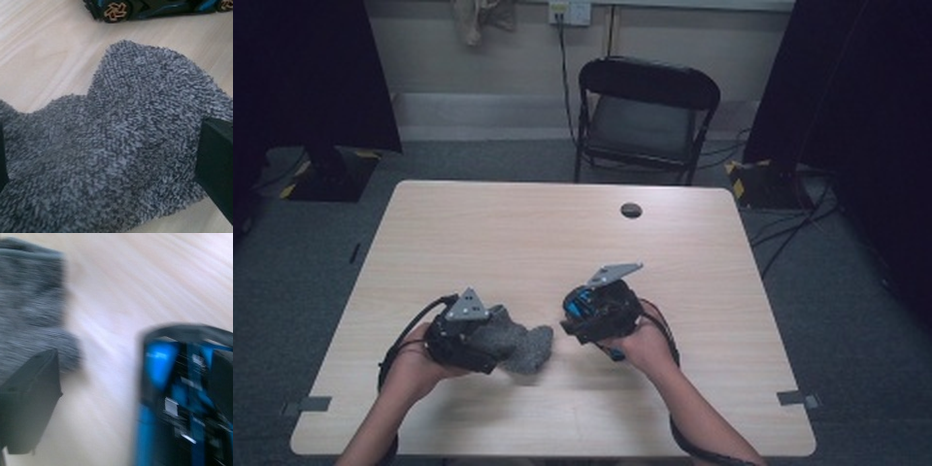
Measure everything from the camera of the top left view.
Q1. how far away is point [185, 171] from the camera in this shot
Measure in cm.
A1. About 12.7 centimetres.

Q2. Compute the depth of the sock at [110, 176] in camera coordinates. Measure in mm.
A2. Its depth is about 124 millimetres.

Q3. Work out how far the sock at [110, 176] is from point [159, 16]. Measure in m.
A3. Best guess: 0.150 metres.

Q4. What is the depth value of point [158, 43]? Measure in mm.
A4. Estimated at 215 millimetres.

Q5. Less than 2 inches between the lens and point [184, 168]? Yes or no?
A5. no

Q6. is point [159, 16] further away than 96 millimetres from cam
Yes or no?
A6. yes

